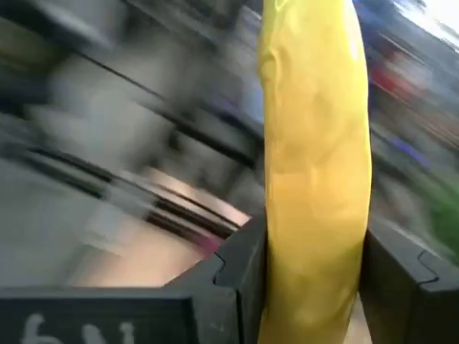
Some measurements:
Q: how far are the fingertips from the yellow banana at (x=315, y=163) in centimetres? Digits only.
3.5
